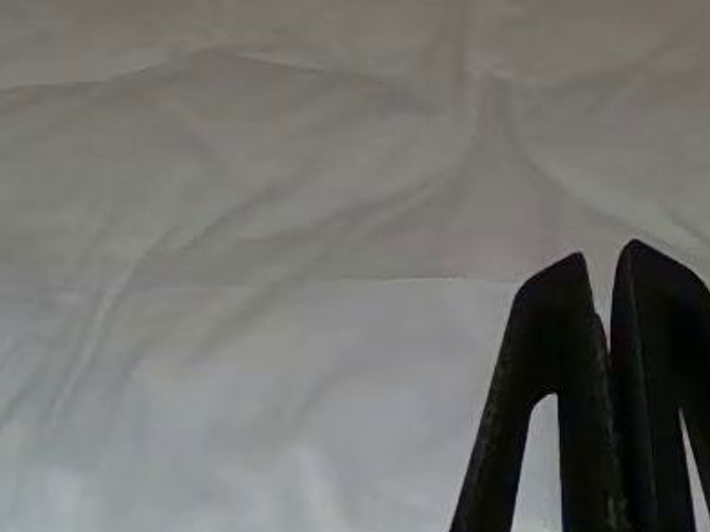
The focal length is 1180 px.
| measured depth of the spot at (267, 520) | 44.2 centimeters. |
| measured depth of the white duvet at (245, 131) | 61.0 centimeters. |
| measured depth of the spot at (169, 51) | 68.3 centimeters. |
